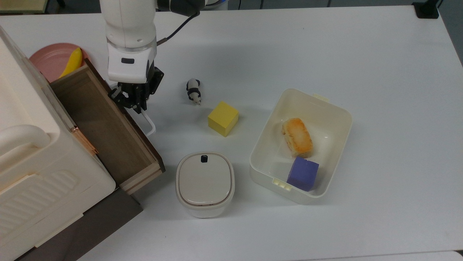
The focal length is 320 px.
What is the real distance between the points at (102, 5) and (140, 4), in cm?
5.9
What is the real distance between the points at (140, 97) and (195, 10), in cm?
25.6
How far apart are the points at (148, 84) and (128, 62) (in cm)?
13.4
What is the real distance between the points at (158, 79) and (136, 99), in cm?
6.6
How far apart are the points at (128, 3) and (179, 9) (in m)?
0.119
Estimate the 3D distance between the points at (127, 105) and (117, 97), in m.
0.040
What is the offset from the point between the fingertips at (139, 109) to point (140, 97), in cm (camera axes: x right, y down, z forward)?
1.0, -2.5, -2.8
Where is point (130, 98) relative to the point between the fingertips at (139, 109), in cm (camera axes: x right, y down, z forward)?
-0.6, -2.0, -5.0
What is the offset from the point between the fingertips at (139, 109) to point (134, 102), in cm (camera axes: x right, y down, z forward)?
0.3, -1.1, -5.4
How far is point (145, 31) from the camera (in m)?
0.542
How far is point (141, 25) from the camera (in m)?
0.523
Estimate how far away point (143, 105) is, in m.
0.755
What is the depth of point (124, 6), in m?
0.485
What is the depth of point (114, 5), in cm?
48.5
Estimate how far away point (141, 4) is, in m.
0.493
